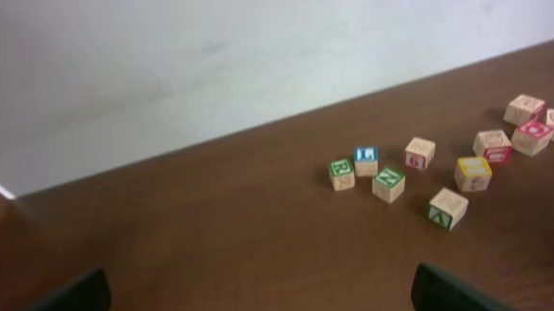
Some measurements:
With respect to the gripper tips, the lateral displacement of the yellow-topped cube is 26.0 centimeters to the right.
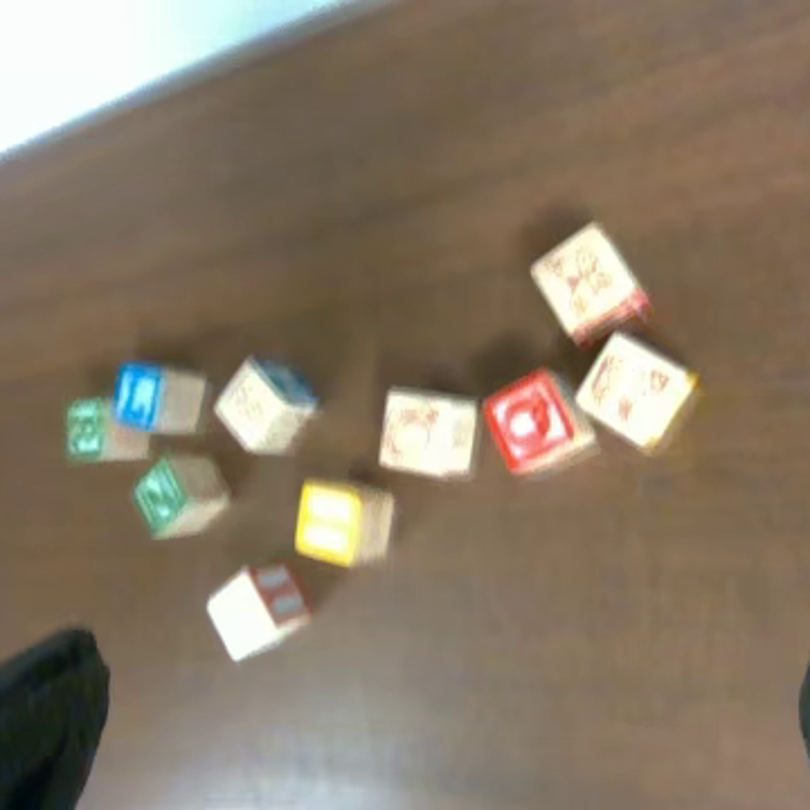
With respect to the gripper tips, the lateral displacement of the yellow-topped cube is 4.6 centimeters to the left.
